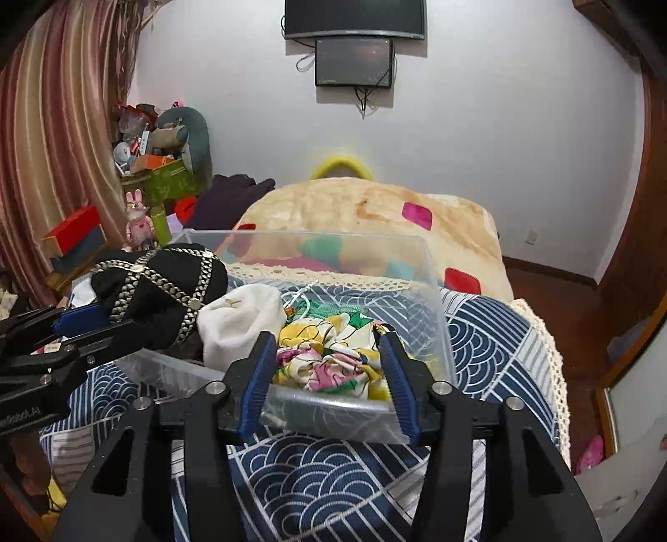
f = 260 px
How far does the camera sit from the spot at (x=299, y=166)? A rough figure will do. -> 145 cm
Which one is farther, camera-wise: the spot at (x=399, y=117) or the spot at (x=138, y=239)? -> the spot at (x=399, y=117)
Measure the spot at (x=399, y=117) to the spot at (x=138, y=239), straight line. A rough figure will do. -> 138 cm
From where this photo was taken, how far away is the spot at (x=127, y=380)? A rough figure will do. -> 18 cm
Please identify which of the spot at (x=173, y=219) and the spot at (x=206, y=189) is nearest the camera. -> the spot at (x=173, y=219)
30 cm: is the spot at (x=255, y=463) farther than that from the camera? -> no
Judging from the image, how far is the spot at (x=299, y=166) from the spot at (x=173, y=219)? A rough figure will do. -> 80 cm
What's the length of the vector from the spot at (x=255, y=463) to the spot at (x=127, y=380)? A rough figure will do. -> 16 cm
